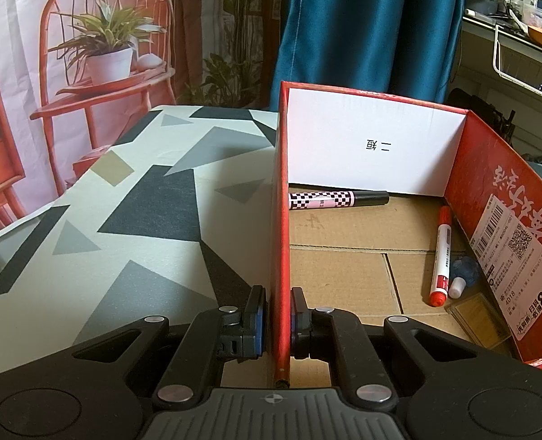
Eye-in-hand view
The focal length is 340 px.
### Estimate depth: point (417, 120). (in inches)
approx. 13.4 inches

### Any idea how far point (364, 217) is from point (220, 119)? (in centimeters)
approx. 31.8 centimeters

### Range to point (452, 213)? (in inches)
approx. 14.4 inches

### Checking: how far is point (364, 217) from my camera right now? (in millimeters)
approx. 357 millimeters

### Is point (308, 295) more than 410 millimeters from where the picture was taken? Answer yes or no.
no

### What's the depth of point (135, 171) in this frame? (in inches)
approx. 16.1 inches

